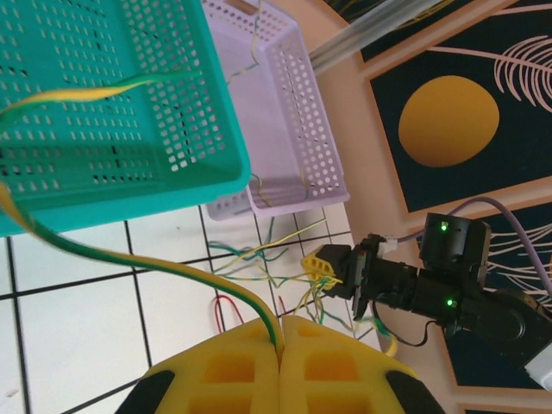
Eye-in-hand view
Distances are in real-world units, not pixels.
As the crow flies, point 183,79 to point 348,161 is 19.5 inches.
A straight line from point 261,334 to point 331,50 would be 32.3 inches long.
The photo places point 304,128 at a depth of 24.2 inches.
In this image, the depth of point 331,50 is roughly 31.0 inches.
The distance between the lens and point 348,161 is 31.0 inches.
Relative to point 261,334, point 228,218 is further back by 13.7 inches.
From the viewpoint of this photo, point 520,334 is 12.7 inches away.
The depth of point 183,79 is 14.7 inches.
